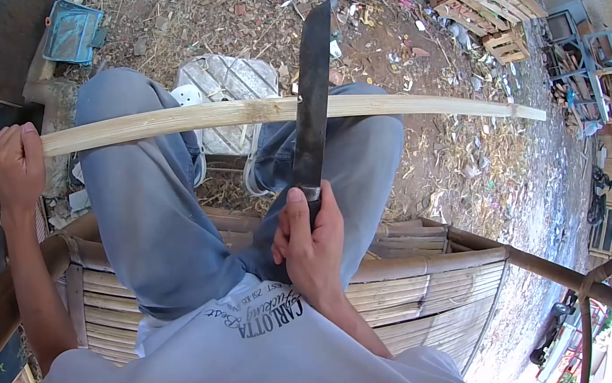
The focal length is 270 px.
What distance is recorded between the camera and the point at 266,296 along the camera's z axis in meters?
0.31

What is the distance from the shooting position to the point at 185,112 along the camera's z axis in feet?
0.71

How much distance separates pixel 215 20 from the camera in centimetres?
102.6

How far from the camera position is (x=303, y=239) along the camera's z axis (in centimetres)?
24.9

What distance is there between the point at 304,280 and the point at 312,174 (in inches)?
4.04

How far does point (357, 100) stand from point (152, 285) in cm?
31.2

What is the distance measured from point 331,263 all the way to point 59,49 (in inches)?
54.09

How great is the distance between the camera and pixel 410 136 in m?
1.44

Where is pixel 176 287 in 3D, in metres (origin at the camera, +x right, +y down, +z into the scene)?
(-0.156, 0.121, 0.297)

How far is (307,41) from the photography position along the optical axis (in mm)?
235

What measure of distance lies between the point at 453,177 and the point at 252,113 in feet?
5.48

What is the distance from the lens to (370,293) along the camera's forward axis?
25.43 inches

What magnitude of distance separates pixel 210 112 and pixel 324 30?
136mm

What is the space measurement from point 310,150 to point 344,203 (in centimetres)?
9.2

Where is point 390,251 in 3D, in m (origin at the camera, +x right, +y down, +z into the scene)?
(0.372, 0.256, 1.127)

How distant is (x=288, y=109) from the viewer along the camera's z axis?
252 millimetres

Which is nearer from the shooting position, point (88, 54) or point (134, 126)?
point (134, 126)

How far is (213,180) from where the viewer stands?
3.503ft

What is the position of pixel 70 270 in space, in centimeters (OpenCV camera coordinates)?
(-44.7, 16.5, 36.6)
